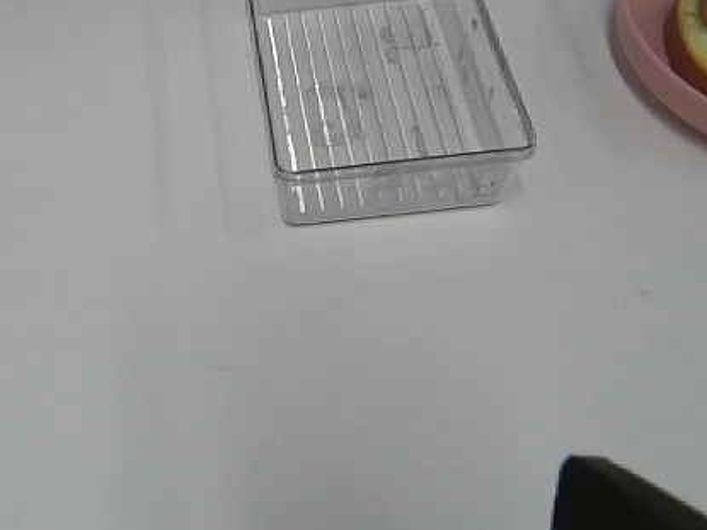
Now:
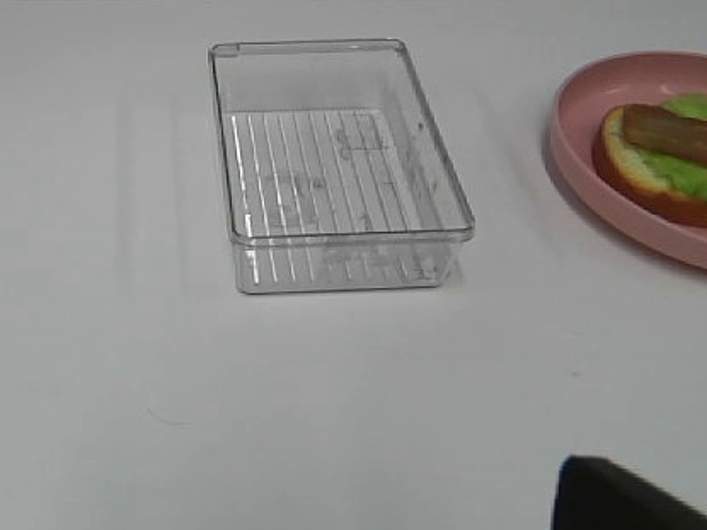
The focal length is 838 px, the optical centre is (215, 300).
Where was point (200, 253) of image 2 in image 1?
[242, 181]
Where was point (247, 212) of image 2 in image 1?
[289, 132]
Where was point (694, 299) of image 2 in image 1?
out of view
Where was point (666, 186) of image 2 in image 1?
out of view
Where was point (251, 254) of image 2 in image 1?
[296, 189]
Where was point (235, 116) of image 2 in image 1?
[271, 19]
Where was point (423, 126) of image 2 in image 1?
[477, 24]
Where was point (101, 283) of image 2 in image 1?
[142, 223]
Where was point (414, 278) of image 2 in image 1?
[471, 196]
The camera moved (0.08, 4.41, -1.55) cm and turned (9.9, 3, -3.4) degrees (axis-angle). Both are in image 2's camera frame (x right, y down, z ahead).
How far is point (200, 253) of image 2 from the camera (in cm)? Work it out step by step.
Same point in image 1: (242, 181)
Lens distortion: small
Without the rotation = (242, 181) rotated by (-9.9, -3, 3.4) degrees = (201, 327)
Parallax in y = 327 - 253 = 74 px
Pixels from centre = 327 - 300 = 27 px
Depth = (focal length * move down - pixels from centre * move ahead) / parallax = (838 * 4.41 - 27 * (-1.55)) / 74 = (3695.58 - (-41.85)) / 74 = 3737.43 / 74 = 50.5 cm
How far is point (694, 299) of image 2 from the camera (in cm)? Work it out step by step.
Same point in image 1: out of view, so can't triangulate
Depth: about 48.6 cm
